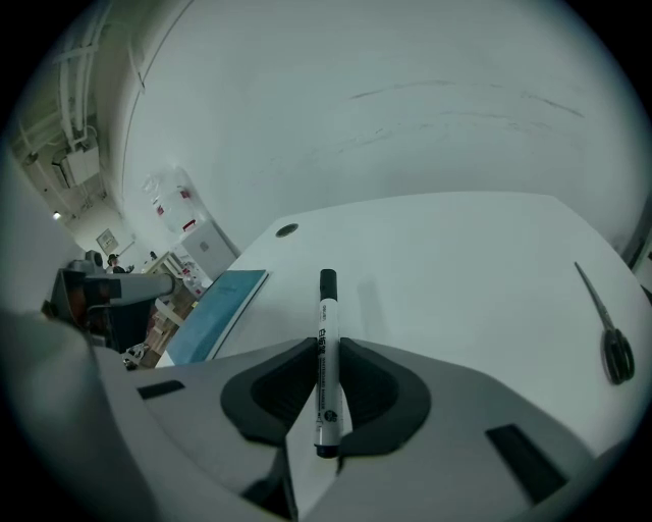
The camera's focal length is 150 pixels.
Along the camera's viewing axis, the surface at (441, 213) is 25 cm out.
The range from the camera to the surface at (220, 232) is 105 cm.
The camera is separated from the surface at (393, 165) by 47 cm.
